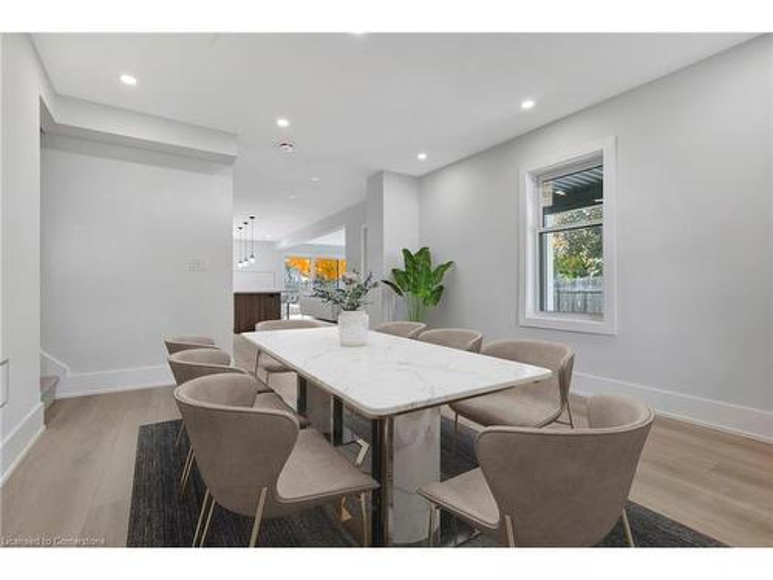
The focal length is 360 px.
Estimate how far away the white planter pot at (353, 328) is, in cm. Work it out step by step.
Edges: (353, 310), (353, 346)
Actual span: about 21.2 cm
Span in pixels = 346 - 310 = 36 px
Distance = focal length * actual span / span in pixels = 360 * 21.2 / 36 = 212.0 cm
